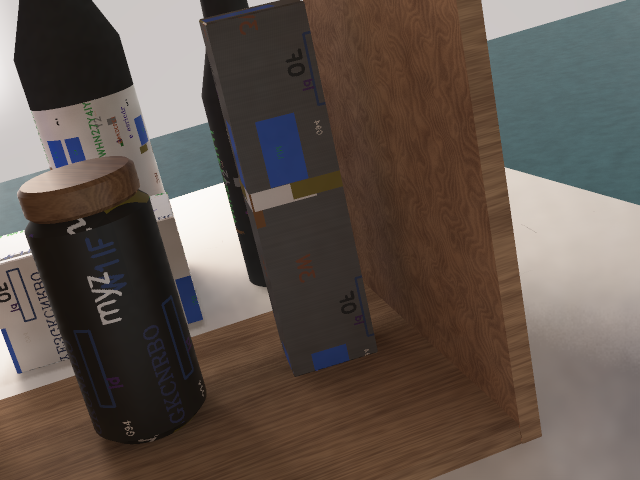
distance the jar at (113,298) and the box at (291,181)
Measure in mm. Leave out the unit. 102
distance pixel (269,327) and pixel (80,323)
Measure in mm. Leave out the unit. 147
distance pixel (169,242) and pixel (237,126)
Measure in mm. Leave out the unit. 167
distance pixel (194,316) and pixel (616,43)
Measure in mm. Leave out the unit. 4612
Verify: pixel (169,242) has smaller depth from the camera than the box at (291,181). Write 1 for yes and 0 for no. 0
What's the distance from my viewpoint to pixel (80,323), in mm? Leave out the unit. 389
